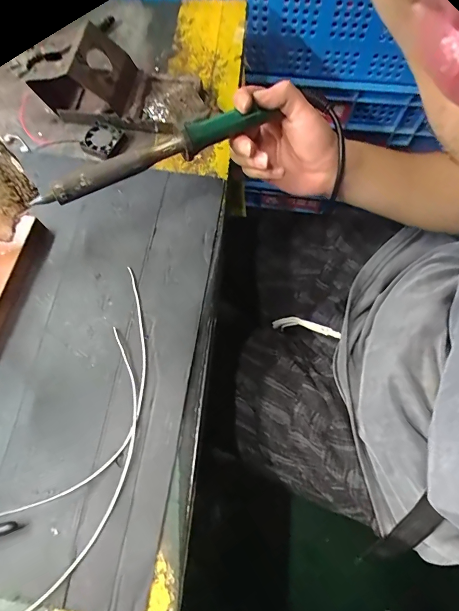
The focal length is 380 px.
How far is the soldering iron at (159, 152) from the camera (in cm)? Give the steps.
Edges: (28, 206), (277, 111)
Actual size across the line of sight ~ 23.8 cm
Size in pixels = sqrt((277 - 28)**2 + (206 - 111)**2) = 267 px
Distance = focal length * actual size / size in pixels = 380 * 23.8 / 267 = 33.9 cm
